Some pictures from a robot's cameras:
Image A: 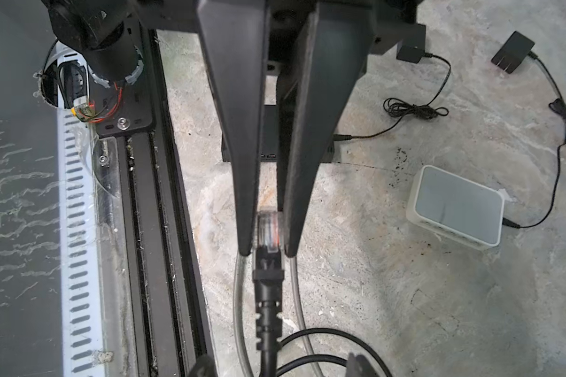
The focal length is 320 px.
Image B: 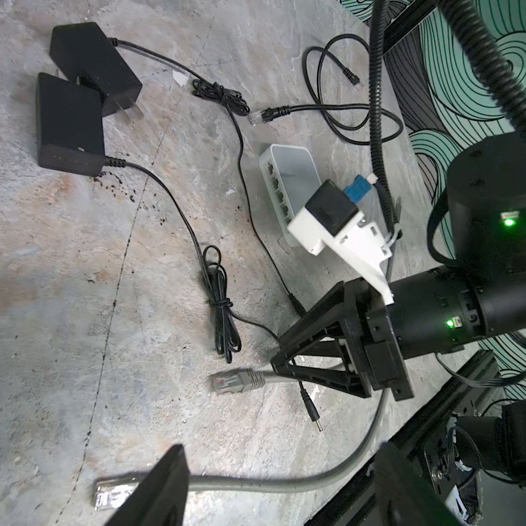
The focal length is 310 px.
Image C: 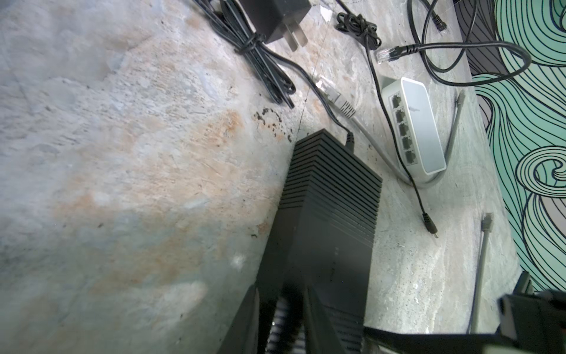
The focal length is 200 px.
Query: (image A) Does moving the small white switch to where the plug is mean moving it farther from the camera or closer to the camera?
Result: closer
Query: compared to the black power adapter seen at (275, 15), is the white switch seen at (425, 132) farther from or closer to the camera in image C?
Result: farther
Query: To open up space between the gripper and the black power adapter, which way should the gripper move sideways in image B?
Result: right
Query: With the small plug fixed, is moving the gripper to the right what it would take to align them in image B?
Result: Yes.
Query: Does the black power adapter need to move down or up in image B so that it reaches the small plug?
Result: down
